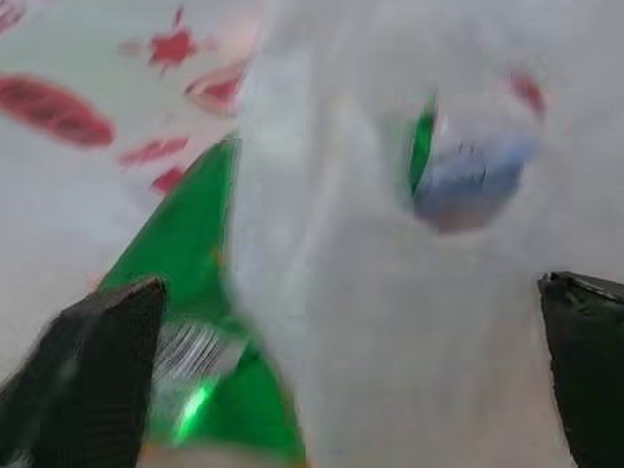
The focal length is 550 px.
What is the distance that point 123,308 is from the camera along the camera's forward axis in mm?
82

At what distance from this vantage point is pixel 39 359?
0.07m

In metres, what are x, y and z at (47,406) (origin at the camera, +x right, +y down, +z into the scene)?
(-0.030, 0.020, 0.061)

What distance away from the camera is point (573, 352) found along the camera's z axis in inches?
3.49

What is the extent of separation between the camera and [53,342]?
0.07m

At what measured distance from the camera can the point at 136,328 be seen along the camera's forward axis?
0.09 meters

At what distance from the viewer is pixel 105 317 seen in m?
0.07

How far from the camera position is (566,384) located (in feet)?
0.30

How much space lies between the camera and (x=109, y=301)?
81mm

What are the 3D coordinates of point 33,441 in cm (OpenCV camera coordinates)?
(-3.1, 2.3, 5.8)

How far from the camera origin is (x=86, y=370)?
0.07 m
